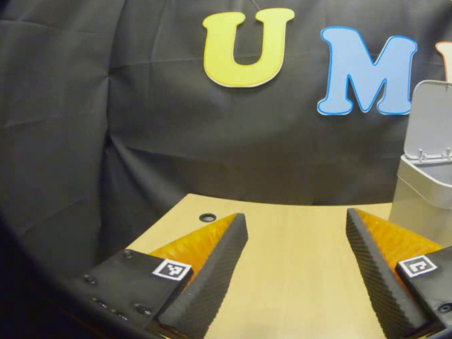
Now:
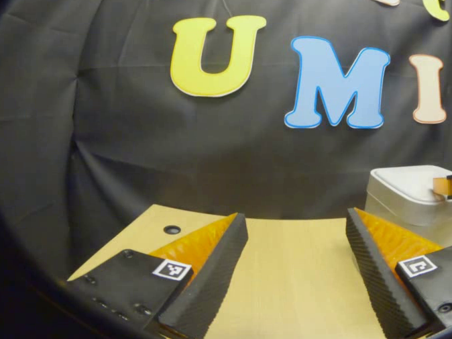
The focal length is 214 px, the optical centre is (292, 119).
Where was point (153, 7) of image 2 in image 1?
[180, 4]
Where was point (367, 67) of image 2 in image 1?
[395, 55]
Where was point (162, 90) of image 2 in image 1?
[196, 83]
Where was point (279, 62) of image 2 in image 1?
[309, 52]
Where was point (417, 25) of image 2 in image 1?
[441, 13]
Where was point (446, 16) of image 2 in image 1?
out of view
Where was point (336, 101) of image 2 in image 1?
[367, 88]
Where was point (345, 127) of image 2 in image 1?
[375, 114]
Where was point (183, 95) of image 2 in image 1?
[217, 87]
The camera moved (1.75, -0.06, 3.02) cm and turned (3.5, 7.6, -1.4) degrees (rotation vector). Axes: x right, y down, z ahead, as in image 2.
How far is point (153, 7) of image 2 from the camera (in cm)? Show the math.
In image 1: (180, 4)
Lens distortion: too large to triangulate
Depth ~ 67.6 cm
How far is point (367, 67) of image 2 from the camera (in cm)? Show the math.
In image 1: (395, 55)
Lens distortion: too large to triangulate
Depth ~ 80.3 cm
